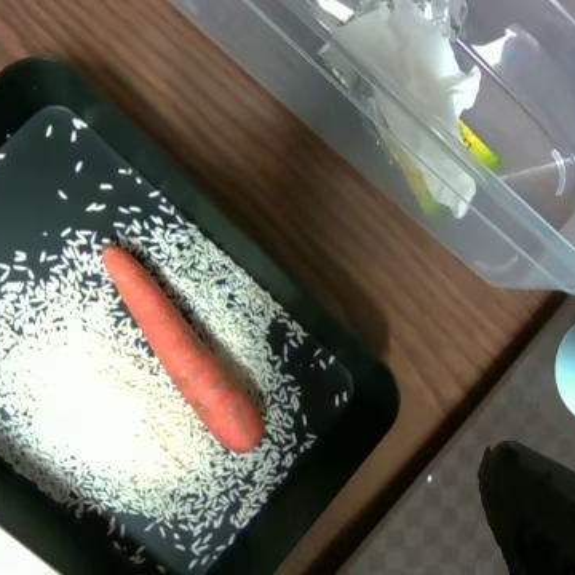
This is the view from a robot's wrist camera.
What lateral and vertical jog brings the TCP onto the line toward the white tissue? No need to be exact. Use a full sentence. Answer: Lining the jaws up with the white tissue requires a translation of 9 centimetres right and 7 centimetres up.
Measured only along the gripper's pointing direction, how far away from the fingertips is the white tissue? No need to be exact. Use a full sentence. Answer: To be level with the white tissue, the gripper must still advance 25 centimetres.
